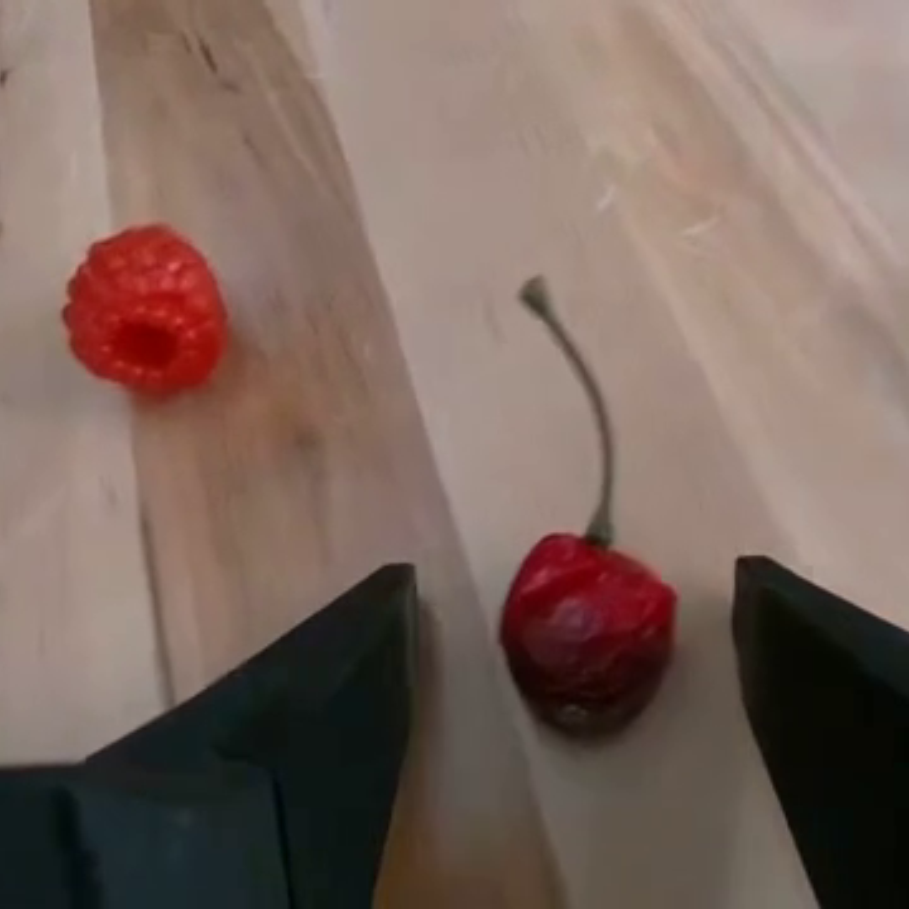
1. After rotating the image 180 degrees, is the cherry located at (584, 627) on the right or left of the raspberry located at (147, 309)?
Left.
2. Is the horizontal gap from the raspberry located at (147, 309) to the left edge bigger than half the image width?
No.
